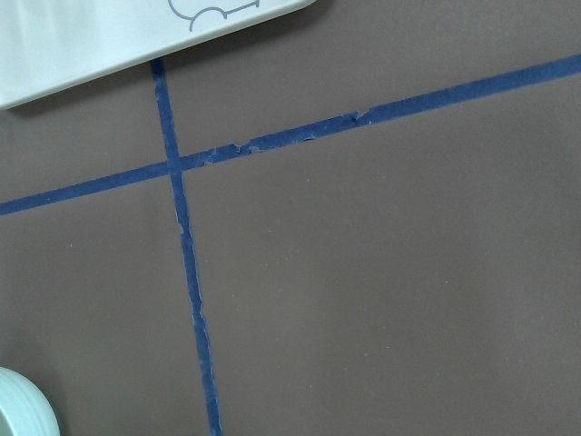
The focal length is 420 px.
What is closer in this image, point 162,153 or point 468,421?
point 468,421

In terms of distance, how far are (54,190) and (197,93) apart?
0.141 metres

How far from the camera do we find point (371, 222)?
257 millimetres

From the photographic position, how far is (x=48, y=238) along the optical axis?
328 mm

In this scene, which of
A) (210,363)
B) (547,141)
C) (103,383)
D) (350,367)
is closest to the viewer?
(547,141)

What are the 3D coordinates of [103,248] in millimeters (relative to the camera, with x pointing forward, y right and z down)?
(313, -140, 24)

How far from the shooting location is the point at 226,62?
0.284m

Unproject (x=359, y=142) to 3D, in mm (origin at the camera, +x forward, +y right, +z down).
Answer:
(259, 42, -46)

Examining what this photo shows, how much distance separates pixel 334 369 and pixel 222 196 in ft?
0.439

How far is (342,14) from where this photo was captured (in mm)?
261

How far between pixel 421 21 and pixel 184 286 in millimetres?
229

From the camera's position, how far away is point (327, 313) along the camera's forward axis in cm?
26.5

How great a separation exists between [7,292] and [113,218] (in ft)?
0.395

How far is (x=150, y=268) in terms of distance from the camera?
30.1 cm

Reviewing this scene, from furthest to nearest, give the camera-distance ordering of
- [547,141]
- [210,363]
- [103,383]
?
[103,383]
[210,363]
[547,141]

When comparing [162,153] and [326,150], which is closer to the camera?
[326,150]

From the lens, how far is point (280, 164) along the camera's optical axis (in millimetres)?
273

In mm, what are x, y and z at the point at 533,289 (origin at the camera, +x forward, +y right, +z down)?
(232, 135, 40)

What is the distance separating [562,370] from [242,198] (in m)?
0.211

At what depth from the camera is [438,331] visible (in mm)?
246

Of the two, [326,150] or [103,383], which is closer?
[326,150]

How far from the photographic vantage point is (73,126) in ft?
1.051

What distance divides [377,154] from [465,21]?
90 millimetres
